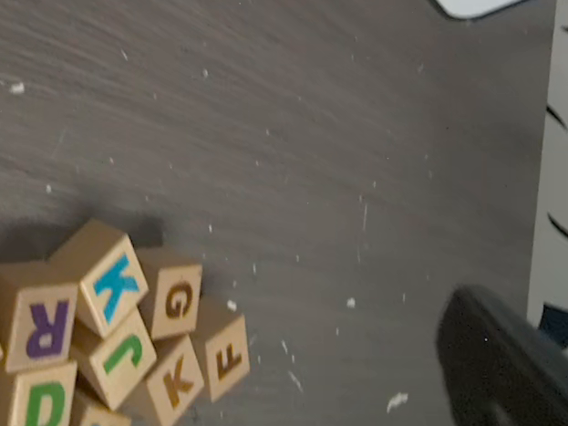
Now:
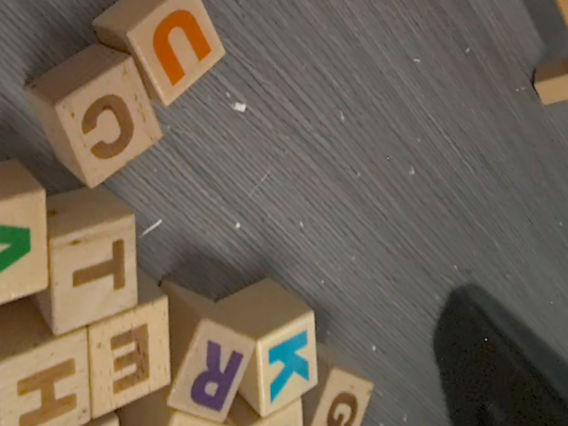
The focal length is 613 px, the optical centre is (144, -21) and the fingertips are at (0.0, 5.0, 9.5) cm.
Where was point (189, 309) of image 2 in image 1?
[7, 285]
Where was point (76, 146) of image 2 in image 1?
out of view
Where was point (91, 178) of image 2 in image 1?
out of view
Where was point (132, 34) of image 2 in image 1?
out of view
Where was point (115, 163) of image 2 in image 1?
out of view
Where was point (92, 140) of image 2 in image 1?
out of view
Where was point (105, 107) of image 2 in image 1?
out of view
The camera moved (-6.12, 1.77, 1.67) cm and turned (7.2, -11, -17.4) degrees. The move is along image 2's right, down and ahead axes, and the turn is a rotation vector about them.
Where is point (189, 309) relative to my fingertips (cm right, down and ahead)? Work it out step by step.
In image 1: (7, 285)
Lens distortion: small
Without the rotation = (7, 285) rotated by (-7.2, 11, 17.4) degrees = (21, 332)
Parallax in x = 21 - 189 = -168 px
Pixels from centre = 21 - 144 = -123 px
Depth = (focal length * move right - pixels from centre * move ahead) / parallax = (613 * (-6.12) - (-123) * 1.67) / (-168) = (-3751.56 - (-205.41)) / (-168) = -3546.15 / (-168) = 21.1 cm
Right of the camera: about 1.5 cm
Down from the camera: about 10.7 cm
From the fingertips = (right, down, depth) - fingertips = (1.5, 10.7, 21.1) - (0.0, 5.0, 9.5) = (1.5, 5.7, 11.6) cm
If I closed now, would that point be between the fingertips? no
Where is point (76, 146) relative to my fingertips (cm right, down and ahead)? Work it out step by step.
In image 1: out of view, so can't triangulate
Depth: about 18.6 cm
Right of the camera: about -2.1 cm
Down from the camera: about 4.8 cm
From the fingertips = (right, down, depth) - fingertips = (-2.1, 4.8, 18.6) - (0.0, 5.0, 9.5) = (-2.1, -0.2, 9.1) cm
If I closed now, would that point be between the fingertips? no
